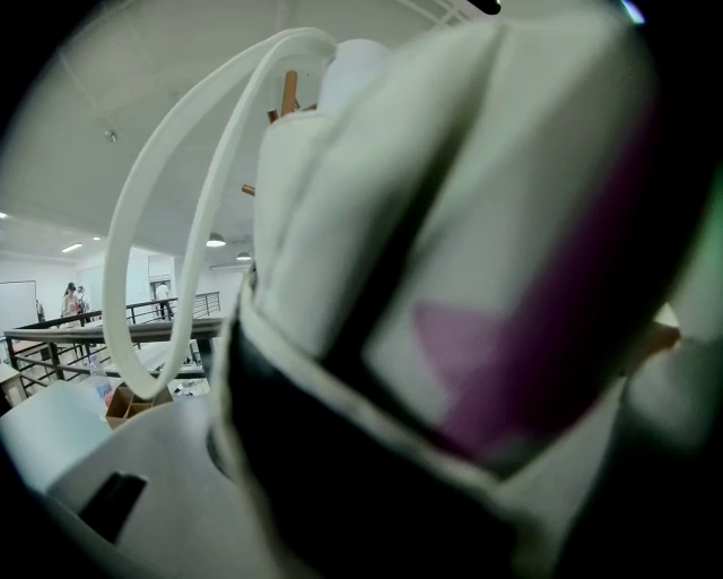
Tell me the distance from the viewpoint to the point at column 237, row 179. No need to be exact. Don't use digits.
two hundred ninety-four centimetres
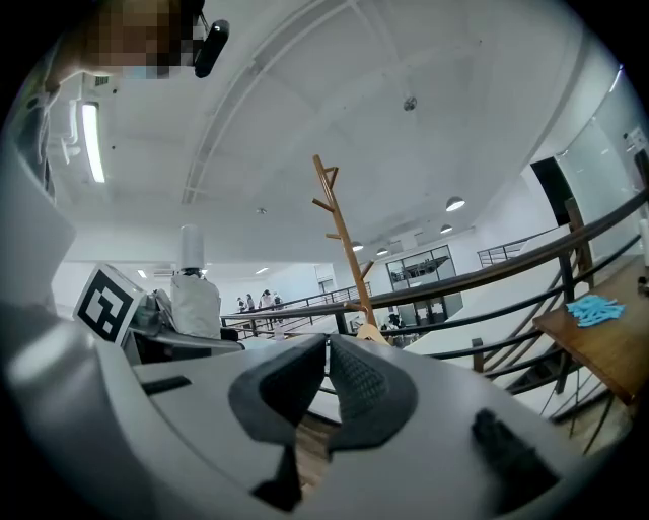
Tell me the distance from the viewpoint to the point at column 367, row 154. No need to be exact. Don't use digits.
two hundred ninety-eight centimetres
